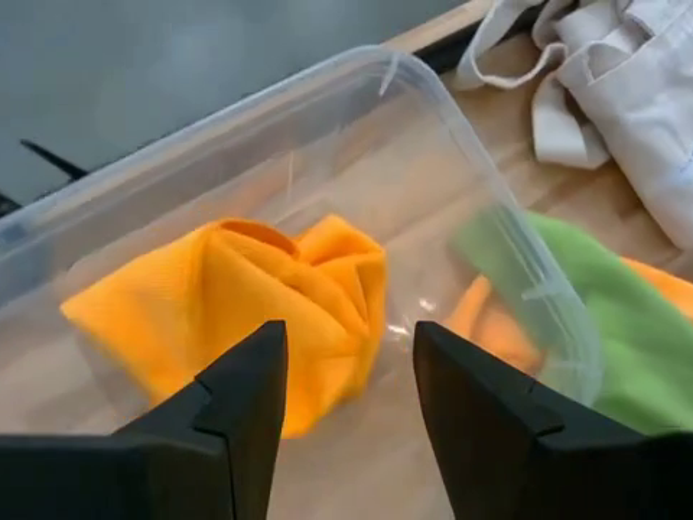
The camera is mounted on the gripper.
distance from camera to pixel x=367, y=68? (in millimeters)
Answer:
362
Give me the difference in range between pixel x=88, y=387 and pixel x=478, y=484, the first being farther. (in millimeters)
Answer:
224
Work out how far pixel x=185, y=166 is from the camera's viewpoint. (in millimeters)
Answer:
335
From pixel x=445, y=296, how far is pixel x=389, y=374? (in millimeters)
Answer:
72
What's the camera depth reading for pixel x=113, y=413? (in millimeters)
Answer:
300
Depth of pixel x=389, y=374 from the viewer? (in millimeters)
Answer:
341
